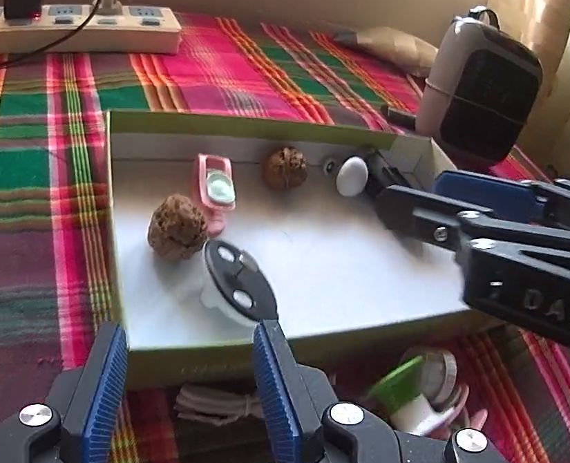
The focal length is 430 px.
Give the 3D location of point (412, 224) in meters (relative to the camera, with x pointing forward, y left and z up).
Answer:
(0.164, -0.051, 0.002)

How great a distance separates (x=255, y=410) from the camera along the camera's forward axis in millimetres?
156

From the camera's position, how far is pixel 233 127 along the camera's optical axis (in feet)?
0.805

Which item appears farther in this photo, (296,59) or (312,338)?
(296,59)

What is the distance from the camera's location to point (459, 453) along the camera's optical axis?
7.1cm

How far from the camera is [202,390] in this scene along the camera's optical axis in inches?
6.00

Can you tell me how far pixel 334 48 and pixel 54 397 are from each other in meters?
0.545

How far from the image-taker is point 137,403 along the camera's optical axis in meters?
0.146

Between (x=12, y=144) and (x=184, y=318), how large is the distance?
0.513 feet

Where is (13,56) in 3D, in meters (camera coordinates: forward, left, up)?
(0.293, 0.229, 0.157)

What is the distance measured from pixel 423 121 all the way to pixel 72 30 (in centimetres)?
32.6

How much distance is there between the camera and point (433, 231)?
0.495 ft

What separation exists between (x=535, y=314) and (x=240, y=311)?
0.353ft

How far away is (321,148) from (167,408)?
19.3cm

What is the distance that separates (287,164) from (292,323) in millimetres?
95

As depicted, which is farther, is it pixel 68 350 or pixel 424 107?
pixel 424 107

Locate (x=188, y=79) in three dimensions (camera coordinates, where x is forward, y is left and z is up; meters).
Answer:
(0.333, 0.077, 0.127)

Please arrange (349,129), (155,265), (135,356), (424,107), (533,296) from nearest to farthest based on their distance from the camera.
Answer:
(533,296)
(135,356)
(155,265)
(349,129)
(424,107)

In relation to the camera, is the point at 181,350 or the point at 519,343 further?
the point at 519,343

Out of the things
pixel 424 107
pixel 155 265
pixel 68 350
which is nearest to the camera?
pixel 68 350

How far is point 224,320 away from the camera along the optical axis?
0.600 feet

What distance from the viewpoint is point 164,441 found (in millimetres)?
140

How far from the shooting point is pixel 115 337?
4.08 inches
